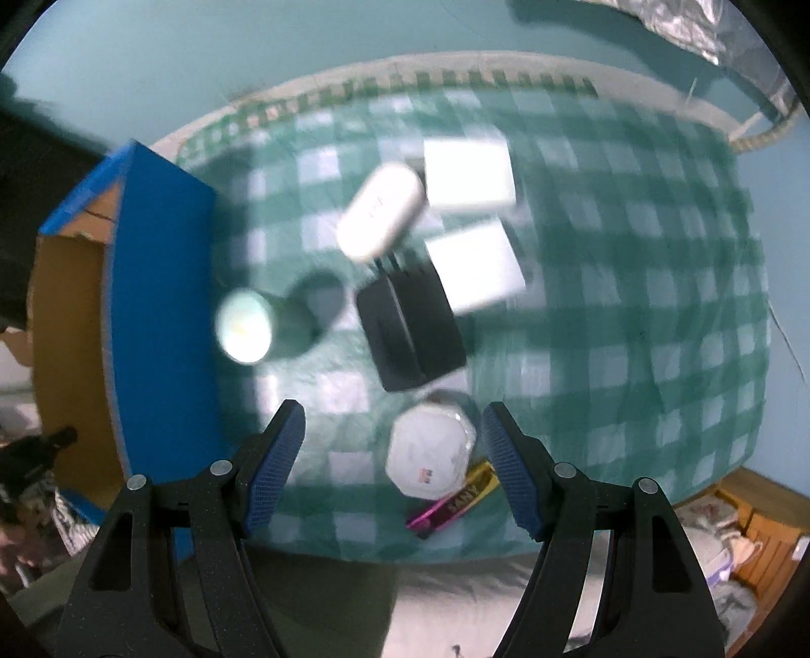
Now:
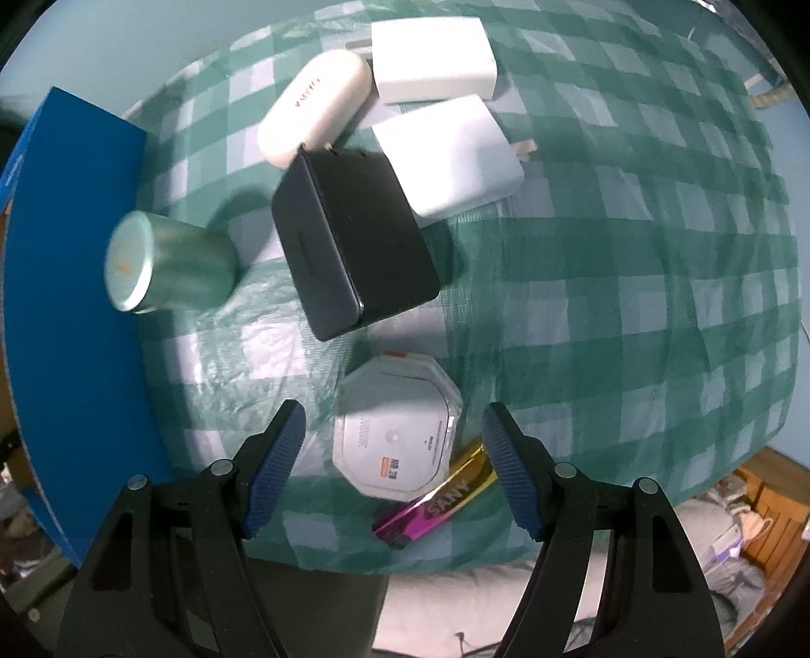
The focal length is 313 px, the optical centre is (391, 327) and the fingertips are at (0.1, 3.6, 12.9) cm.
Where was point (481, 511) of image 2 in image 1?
[486, 510]
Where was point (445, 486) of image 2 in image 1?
[461, 490]
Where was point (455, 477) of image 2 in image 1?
[468, 483]
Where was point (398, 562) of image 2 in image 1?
[422, 550]
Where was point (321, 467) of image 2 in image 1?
[371, 477]
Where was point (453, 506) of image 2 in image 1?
[466, 506]
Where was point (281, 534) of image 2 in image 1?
[330, 531]
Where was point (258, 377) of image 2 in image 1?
[329, 411]
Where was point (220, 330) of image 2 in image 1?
[298, 375]
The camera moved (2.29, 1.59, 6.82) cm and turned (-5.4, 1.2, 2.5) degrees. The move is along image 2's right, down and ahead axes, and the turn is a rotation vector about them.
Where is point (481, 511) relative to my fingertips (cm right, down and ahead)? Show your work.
In image 1: (486, 510)
Lens distortion: too large to triangulate
Depth by eye ≈ 14.3 cm
Right of the camera ≈ 4.9 cm
Down from the camera ≈ 9.9 cm
From the fingertips = (right, down, depth) - fingertips = (4.9, 9.9, 14.3) - (0.1, 3.6, 12.9) = (4.8, 6.3, 1.4) cm
Is that point where the fingertips would close? no
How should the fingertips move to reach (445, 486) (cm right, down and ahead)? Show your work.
In image 1: (461, 490)
Lens distortion: too large to triangulate
Depth by eye ≈ 13.7 cm
Right of the camera ≈ 2.6 cm
Down from the camera ≈ 7.7 cm
From the fingertips = (right, down, depth) - fingertips = (2.6, 7.7, 13.7) - (0.1, 3.6, 12.9) = (2.5, 4.1, 0.8) cm
Is that point where the fingertips would close? no
